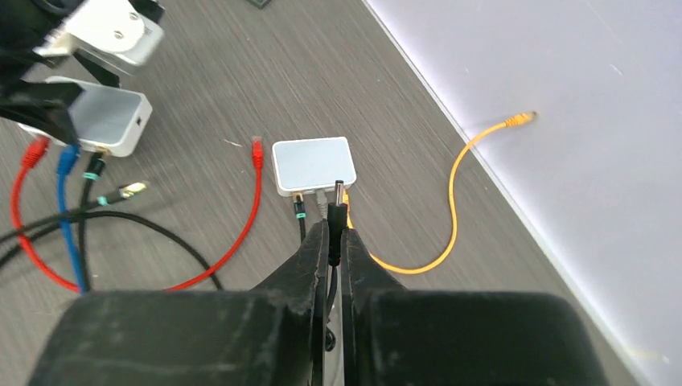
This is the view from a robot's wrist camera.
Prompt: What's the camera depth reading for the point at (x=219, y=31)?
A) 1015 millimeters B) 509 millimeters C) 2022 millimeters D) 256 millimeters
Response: B

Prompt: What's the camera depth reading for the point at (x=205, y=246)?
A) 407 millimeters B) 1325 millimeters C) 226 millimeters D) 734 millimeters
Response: A

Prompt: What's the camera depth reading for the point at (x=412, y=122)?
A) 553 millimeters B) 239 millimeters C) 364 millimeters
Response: A

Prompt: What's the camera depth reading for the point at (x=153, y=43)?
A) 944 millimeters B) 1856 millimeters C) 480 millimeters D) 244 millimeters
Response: D

